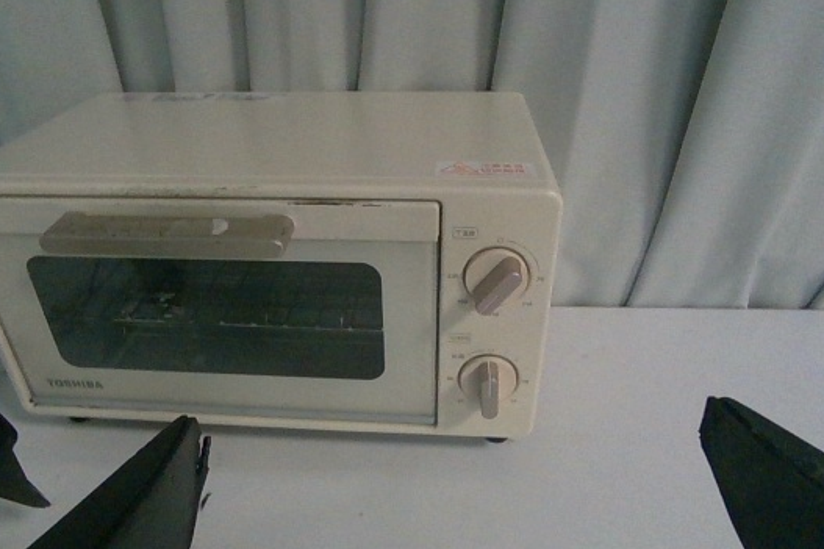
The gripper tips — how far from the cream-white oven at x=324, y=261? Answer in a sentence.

The separation between the fingertips and the cream-white oven measures 0.264 m.

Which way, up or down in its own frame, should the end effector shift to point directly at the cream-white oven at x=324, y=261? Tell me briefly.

The gripper should go down.

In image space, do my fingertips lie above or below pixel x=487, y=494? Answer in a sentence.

In the picture, the fingertips are above pixel x=487, y=494.

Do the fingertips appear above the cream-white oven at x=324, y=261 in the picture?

No.

